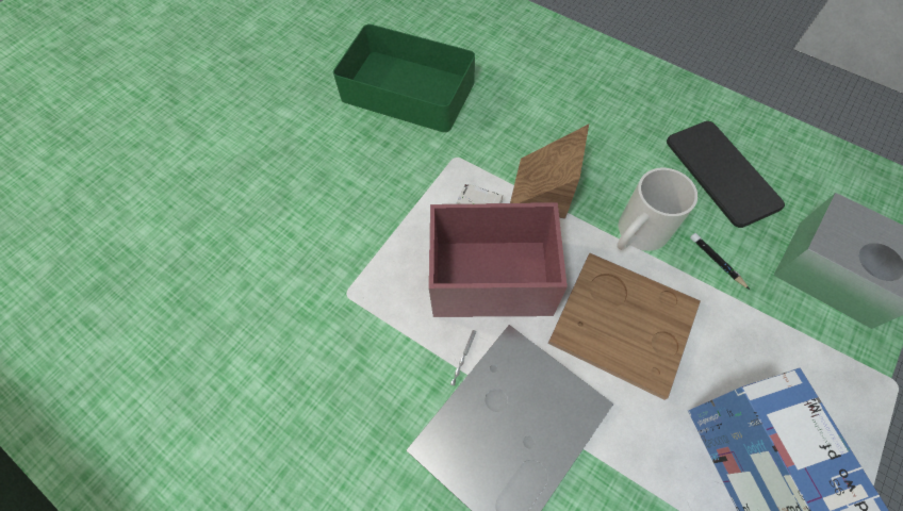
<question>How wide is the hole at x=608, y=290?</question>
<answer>44 mm.</answer>
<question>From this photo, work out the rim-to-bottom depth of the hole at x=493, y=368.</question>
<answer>5 mm.</answer>
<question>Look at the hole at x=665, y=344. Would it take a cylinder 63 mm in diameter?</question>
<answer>No.</answer>
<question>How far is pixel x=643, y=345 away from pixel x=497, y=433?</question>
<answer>191 mm.</answer>
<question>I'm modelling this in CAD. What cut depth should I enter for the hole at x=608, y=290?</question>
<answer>6 mm.</answer>
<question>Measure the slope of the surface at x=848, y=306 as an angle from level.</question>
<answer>90°.</answer>
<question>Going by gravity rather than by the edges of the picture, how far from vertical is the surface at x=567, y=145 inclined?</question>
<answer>40°.</answer>
